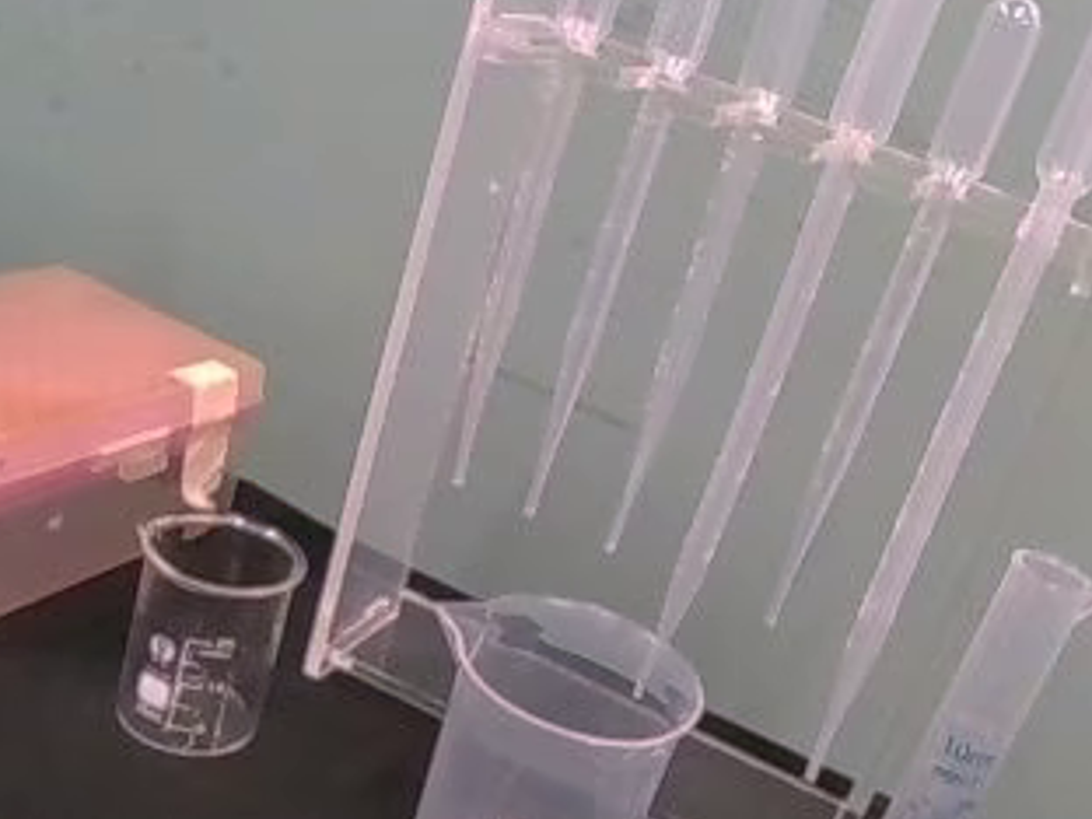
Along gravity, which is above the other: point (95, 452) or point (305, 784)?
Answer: point (95, 452)
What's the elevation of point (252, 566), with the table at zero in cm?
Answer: approx. 4.0 cm
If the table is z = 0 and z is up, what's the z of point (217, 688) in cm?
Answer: approx. 1.9 cm
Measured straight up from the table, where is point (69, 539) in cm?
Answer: approx. 1.9 cm
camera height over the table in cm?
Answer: approx. 22.5 cm
